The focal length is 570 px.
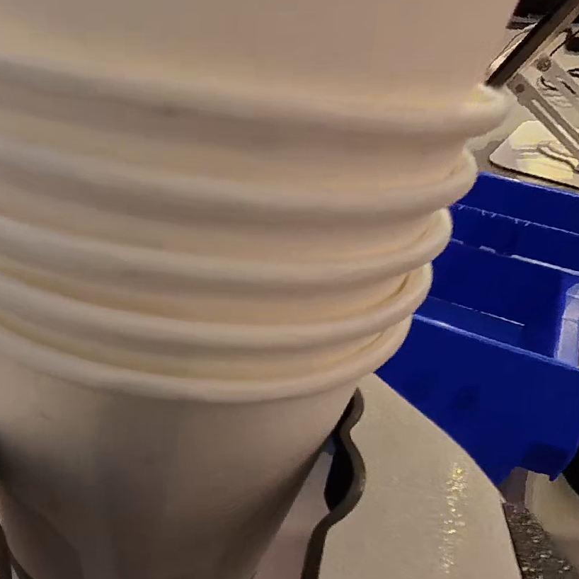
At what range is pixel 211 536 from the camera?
3.75 inches

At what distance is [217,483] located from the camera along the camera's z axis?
3.40 inches

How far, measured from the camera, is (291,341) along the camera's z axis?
0.07 m

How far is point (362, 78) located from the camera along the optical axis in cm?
6.3

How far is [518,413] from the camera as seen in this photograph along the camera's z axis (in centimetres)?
32.0

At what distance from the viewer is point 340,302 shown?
0.08 metres

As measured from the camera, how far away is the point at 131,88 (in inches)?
2.20

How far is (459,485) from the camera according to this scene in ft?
0.31

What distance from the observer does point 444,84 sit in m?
0.07
